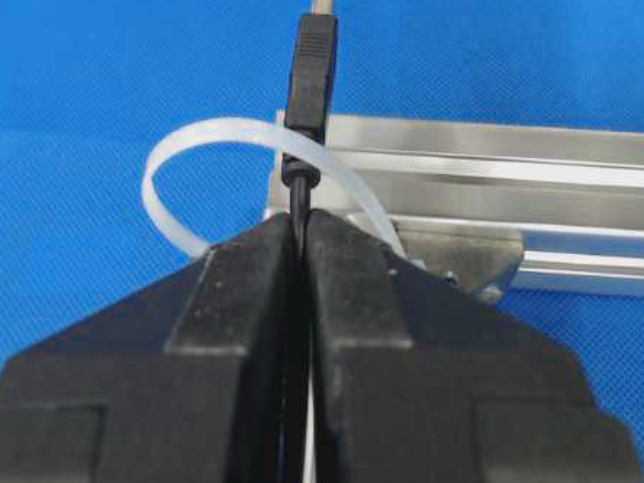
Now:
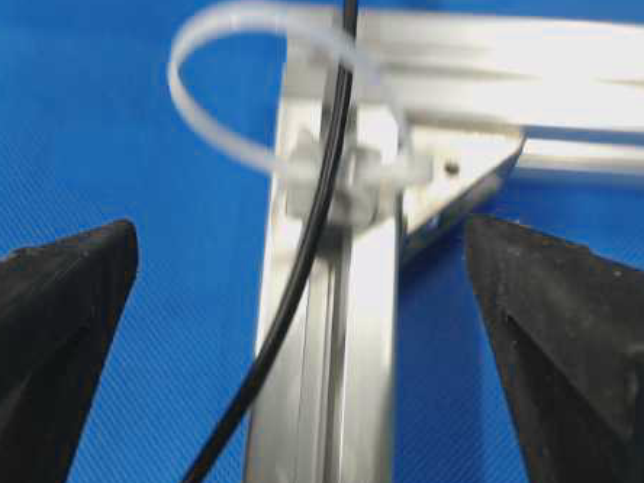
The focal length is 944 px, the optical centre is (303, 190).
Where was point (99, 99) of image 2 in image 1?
[77, 197]
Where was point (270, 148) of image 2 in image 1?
hidden
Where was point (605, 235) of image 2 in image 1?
[611, 346]
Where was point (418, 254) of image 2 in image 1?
hidden
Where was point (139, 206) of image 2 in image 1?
hidden
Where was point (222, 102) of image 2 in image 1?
[206, 200]
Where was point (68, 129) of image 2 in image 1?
[45, 230]
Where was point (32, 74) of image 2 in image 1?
[8, 171]
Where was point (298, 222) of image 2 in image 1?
hidden
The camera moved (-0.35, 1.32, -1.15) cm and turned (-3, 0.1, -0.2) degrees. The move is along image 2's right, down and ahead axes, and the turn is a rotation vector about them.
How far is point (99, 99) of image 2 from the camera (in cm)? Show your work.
Same point in image 1: (77, 197)
Lens distortion: small
Without the rotation = (77, 197) rotated by (3, -0.1, 0.2) degrees = (75, 147)
Disparity in y = 147 − 99 = 48 px
Pixels from centre = 147 − 190 = -43 px
Depth = (focal length × move down − pixels from centre × move ahead) ÷ disparity = (944 × 1.32 − (-43) × (-1.15)) ÷ 48 = (1246.08 − 49.45) ÷ 48 = 1196.63 ÷ 48 = 24.9 cm
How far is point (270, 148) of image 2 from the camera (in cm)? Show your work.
Same point in image 1: hidden, so can't triangulate
Depth by eye ≈ 23.9 cm
